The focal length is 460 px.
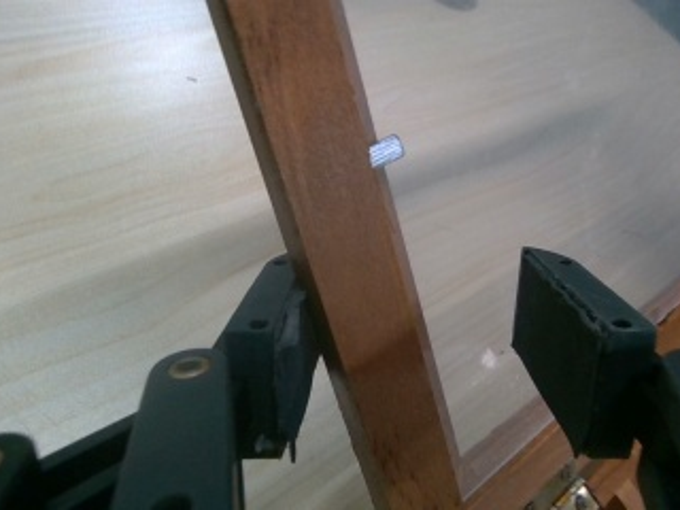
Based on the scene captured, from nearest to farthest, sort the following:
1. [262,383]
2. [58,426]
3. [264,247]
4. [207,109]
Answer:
1. [262,383]
2. [58,426]
3. [264,247]
4. [207,109]

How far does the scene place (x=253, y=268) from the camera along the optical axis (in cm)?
18.3

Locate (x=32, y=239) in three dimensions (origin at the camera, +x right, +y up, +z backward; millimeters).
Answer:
(-106, 6, -166)

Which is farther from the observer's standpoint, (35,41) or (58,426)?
(35,41)

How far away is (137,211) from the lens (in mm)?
182

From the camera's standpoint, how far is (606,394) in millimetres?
66

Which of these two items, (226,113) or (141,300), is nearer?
(141,300)

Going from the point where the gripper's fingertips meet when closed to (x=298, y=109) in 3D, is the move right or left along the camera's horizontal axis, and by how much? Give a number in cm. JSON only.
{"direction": "left", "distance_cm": 2.5}

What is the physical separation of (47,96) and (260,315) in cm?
17.8

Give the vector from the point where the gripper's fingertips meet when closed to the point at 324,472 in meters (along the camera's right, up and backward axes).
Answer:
(-0.023, -0.066, -0.041)

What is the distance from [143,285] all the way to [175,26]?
0.146m

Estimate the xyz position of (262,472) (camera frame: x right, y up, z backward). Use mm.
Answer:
(-24, -69, -148)

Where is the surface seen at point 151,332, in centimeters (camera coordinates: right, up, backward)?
(-6.4, -2.6, -16.1)

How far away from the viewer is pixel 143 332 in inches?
6.29

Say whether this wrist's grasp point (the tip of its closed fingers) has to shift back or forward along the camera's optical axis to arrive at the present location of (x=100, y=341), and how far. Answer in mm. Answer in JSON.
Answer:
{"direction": "forward", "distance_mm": 44}

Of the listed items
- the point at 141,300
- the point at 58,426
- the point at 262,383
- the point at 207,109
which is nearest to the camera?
the point at 262,383

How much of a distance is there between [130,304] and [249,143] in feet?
0.297

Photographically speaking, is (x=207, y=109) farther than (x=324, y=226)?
Yes

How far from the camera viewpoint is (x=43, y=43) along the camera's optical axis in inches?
8.27

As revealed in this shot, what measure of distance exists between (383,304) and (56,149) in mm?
164

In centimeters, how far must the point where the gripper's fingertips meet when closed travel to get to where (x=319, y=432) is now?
7.6

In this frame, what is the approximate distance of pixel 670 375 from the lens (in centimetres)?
5.9

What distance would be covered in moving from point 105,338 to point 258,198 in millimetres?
80

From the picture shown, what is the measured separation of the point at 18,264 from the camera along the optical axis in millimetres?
160

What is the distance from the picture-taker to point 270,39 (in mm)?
73

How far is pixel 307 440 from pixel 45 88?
0.584 ft

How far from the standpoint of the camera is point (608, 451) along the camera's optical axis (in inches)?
2.79
